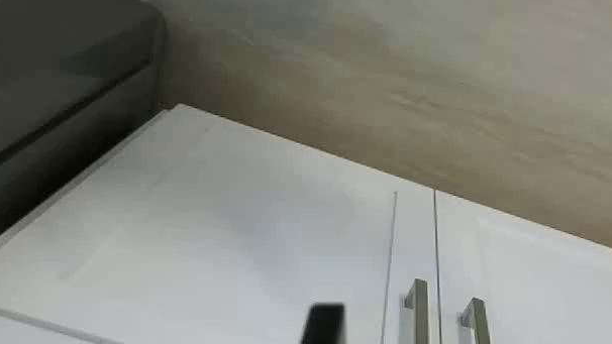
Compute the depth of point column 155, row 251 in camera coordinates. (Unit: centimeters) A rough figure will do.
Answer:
Roughly 72 cm.
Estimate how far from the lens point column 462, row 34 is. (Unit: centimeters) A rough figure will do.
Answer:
Roughly 112 cm.
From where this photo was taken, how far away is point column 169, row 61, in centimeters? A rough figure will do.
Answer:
Roughly 121 cm.
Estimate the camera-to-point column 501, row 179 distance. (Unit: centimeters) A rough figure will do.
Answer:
Roughly 118 cm.
